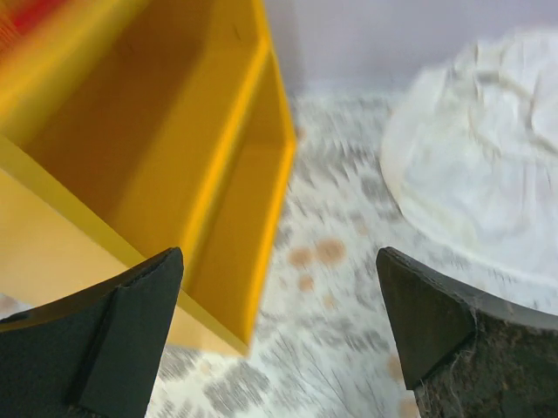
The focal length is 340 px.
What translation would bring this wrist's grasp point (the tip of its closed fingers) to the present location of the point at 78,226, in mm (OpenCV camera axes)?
(-100, -12, 18)

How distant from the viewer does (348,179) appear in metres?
0.514

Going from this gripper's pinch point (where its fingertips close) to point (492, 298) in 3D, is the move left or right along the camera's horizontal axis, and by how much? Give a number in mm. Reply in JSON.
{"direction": "right", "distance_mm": 57}

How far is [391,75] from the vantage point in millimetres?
626

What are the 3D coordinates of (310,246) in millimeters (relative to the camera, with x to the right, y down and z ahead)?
(39, 46, 462)

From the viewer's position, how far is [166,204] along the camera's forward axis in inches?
11.71

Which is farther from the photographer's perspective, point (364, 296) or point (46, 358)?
point (364, 296)

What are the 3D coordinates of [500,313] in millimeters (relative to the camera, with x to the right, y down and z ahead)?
(50, 23, 77)

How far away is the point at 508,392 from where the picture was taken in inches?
2.60

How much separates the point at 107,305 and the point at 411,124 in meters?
0.532

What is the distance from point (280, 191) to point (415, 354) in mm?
414

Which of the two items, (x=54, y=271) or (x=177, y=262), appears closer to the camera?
(x=177, y=262)

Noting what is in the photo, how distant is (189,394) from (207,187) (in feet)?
0.815

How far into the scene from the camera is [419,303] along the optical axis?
10.7cm

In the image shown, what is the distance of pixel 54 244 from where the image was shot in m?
0.195

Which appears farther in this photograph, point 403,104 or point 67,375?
point 403,104

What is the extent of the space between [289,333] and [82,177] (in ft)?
0.923

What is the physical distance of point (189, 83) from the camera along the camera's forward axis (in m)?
0.405

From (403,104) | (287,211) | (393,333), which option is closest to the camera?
(393,333)

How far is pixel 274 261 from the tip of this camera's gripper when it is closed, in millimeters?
316

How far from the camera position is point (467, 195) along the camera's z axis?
1.475ft

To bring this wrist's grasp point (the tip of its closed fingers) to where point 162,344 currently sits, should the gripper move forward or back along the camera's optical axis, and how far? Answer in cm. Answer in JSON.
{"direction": "back", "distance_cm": 2.3}

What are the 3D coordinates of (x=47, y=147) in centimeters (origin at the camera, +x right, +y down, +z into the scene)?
(-25.3, -7.1, 36.4)

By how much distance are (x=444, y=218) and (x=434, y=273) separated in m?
0.363

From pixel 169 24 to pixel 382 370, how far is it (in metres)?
0.476

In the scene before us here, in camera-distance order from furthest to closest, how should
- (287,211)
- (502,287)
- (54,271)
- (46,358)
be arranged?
(287,211) → (502,287) → (54,271) → (46,358)

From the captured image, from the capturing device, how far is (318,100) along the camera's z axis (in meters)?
0.635
